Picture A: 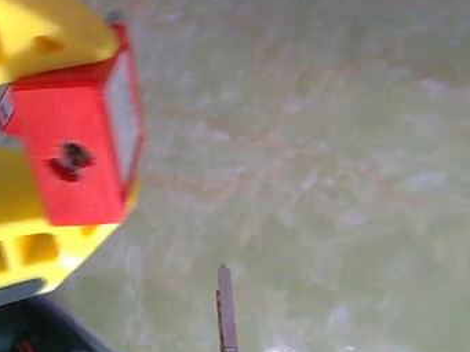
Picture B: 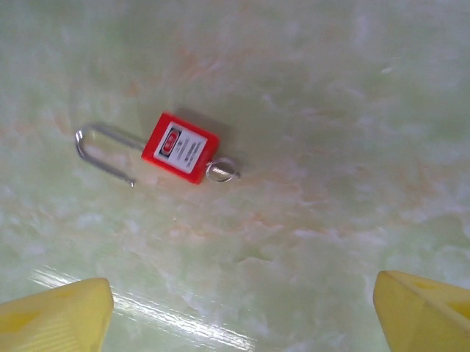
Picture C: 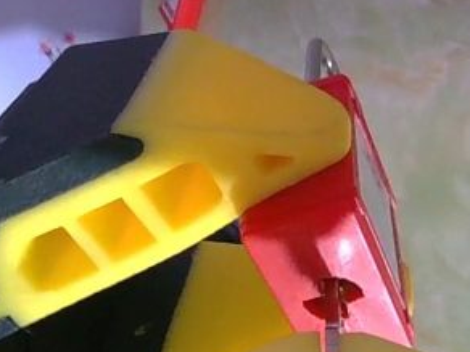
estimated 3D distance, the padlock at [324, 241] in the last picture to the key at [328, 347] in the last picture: 0.02 m
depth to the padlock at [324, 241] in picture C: 0.10 m
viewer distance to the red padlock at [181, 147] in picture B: 0.21 m
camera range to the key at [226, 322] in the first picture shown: 0.10 m
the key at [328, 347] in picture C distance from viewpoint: 0.08 m
